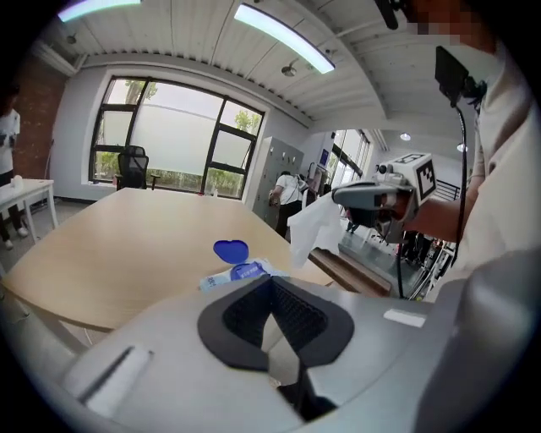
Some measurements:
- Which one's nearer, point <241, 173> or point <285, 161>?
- Point <285, 161>.
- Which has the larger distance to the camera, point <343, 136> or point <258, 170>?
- Point <343, 136>.
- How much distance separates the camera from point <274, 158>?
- 8.2 feet.
